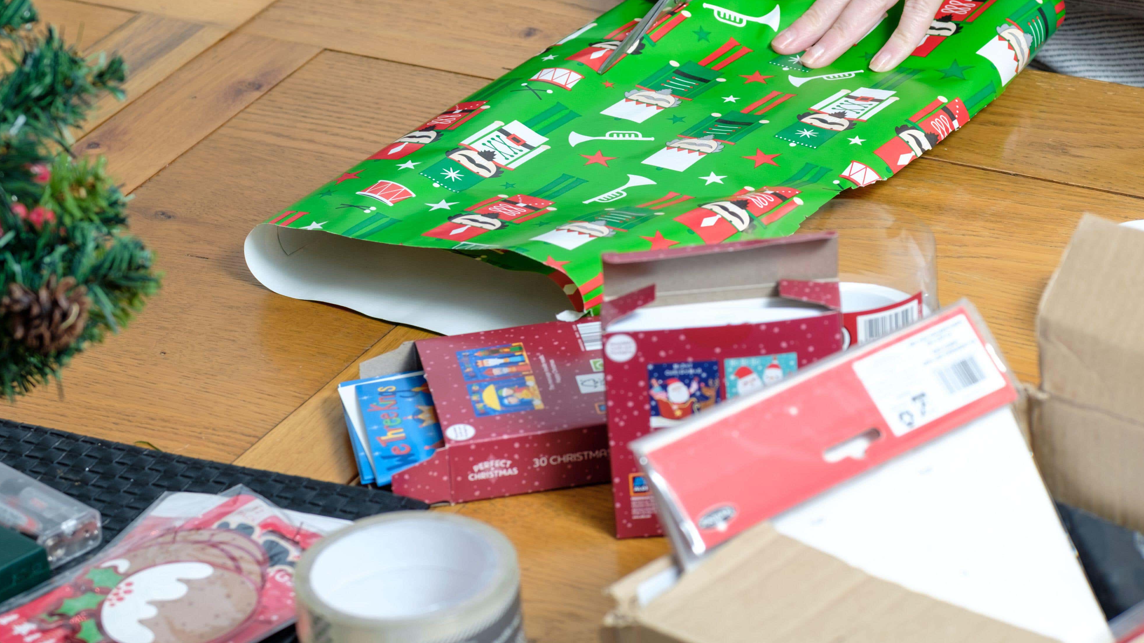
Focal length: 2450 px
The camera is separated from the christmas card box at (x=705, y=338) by 963 mm.
